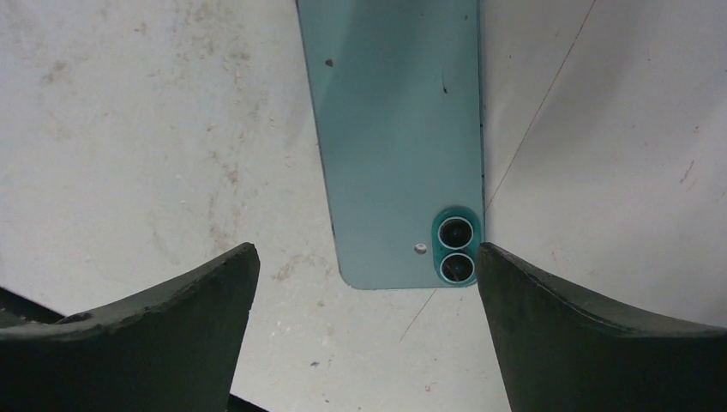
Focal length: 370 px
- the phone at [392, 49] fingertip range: 8.3 centimeters.
